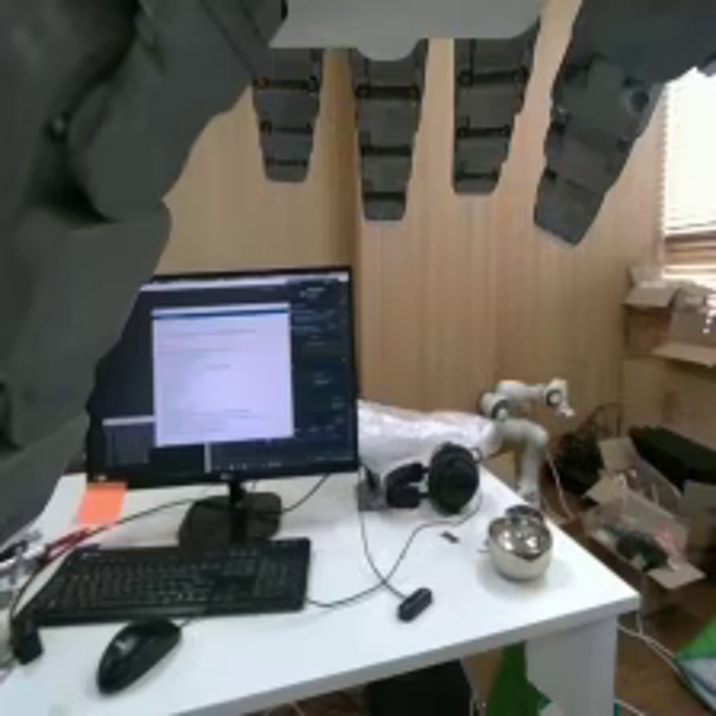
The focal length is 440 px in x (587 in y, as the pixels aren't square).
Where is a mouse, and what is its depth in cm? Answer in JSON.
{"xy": [139, 653], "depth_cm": 58.1}
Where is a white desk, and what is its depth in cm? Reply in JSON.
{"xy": [477, 608], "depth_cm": 68.8}
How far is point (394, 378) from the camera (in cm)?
256.2
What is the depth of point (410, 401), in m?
2.598
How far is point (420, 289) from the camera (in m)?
2.585
